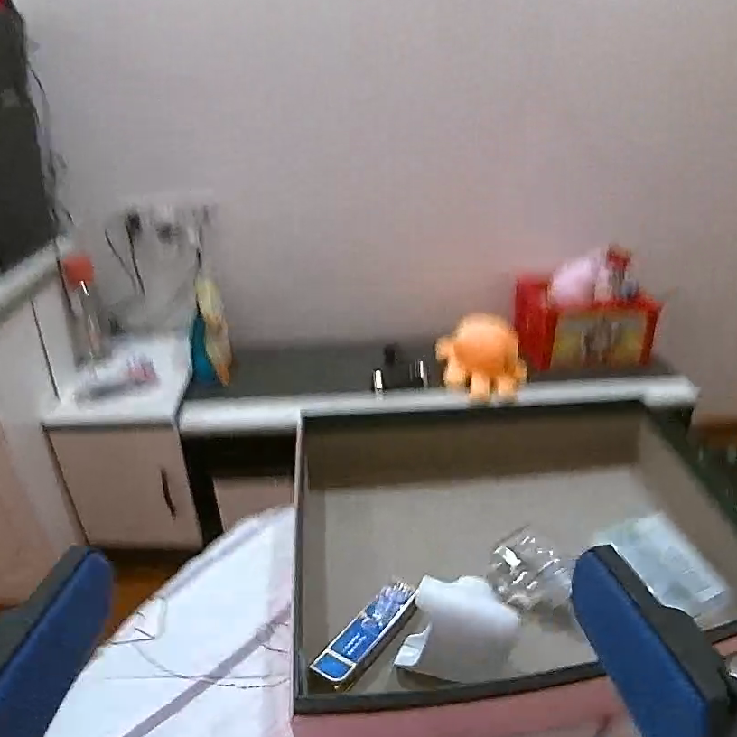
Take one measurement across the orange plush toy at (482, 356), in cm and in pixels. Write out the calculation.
True span: about 16.3 cm
Edges: (444, 367), (517, 348)
Apparent span = sqrt((517 - 444)^2 + (367 - 348)^2) = 75 px
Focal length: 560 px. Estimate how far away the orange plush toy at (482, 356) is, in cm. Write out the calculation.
Depth = focal length * true span / apparent span = 560 * 16.3 / 75 = 121.7 cm
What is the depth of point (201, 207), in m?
1.230
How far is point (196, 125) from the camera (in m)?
1.140
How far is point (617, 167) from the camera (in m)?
1.216
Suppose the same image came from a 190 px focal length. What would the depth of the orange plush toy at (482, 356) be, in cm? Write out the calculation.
Depth = focal length * true span / apparent span = 190 * 16.3 / 75 = 41.3 cm
